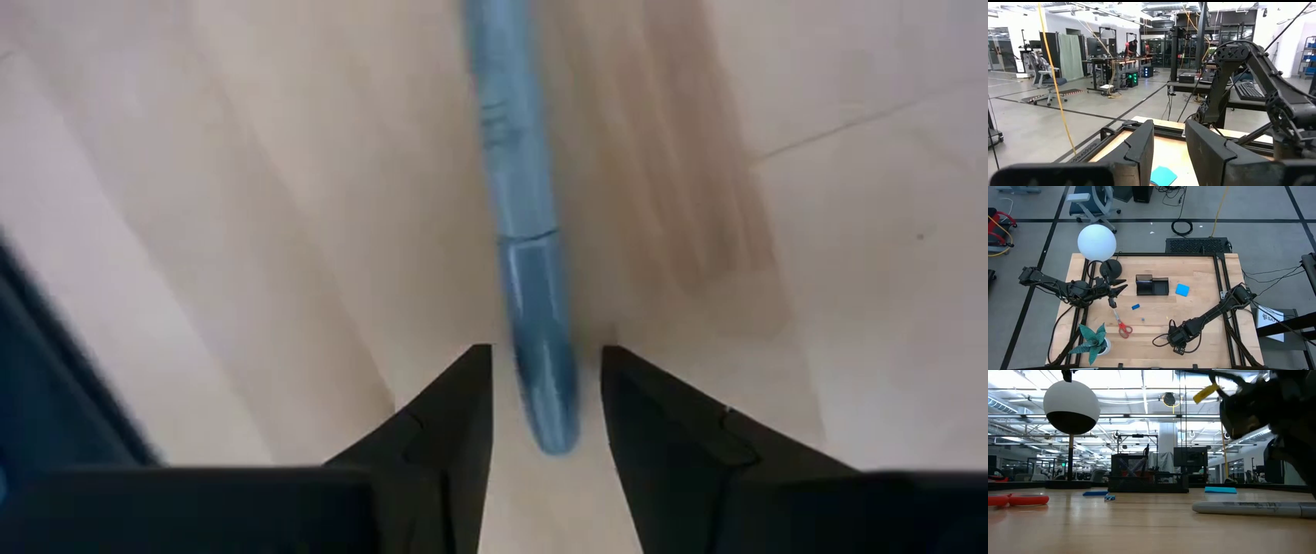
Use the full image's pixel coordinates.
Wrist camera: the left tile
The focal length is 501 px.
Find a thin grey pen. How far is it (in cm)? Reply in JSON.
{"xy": [517, 200], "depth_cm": 9.7}
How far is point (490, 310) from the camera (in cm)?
11.6
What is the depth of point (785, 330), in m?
0.102
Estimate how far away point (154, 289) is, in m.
0.140
